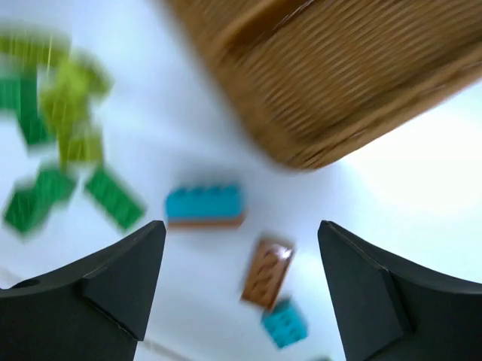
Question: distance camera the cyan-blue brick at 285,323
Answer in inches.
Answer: approximately 10in

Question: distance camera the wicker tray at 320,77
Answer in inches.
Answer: approximately 9in

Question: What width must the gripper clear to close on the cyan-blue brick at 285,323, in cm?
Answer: approximately 3cm

